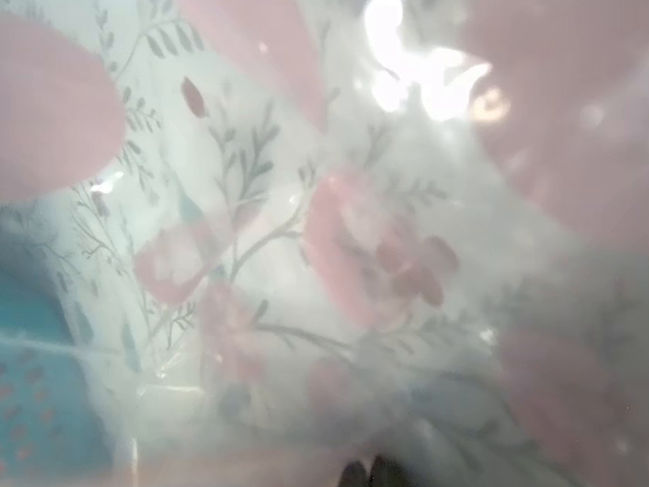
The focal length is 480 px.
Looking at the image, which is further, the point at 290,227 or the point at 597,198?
the point at 290,227

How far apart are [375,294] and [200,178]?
5.7cm

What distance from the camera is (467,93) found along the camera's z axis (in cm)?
6.0

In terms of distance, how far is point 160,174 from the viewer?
134 millimetres

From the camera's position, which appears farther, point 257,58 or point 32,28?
point 32,28

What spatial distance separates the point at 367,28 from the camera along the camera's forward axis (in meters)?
0.069

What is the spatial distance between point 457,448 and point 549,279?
34mm

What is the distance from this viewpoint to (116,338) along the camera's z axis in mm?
211

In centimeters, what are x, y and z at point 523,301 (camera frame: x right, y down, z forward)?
(2.7, 0.7, 6.3)

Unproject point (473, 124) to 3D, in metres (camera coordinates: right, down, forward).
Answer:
(0.020, -0.015, 0.061)

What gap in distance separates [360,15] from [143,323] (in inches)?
5.63

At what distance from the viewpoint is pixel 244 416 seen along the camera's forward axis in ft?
0.457

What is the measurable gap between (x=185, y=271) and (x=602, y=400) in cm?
11.1

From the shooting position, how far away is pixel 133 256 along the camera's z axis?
16.7cm

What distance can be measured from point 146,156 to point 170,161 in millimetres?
14

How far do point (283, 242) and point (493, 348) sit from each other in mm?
48

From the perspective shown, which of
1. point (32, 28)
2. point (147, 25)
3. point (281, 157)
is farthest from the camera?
point (32, 28)

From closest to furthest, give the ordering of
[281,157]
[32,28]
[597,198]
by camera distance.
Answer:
[597,198] → [281,157] → [32,28]

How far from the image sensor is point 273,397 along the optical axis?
122 millimetres

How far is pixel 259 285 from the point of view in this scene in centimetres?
11.2

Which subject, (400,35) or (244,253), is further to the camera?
(244,253)

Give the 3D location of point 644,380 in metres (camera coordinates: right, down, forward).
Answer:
(0.038, 0.015, 0.053)

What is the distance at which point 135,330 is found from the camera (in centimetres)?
18.9
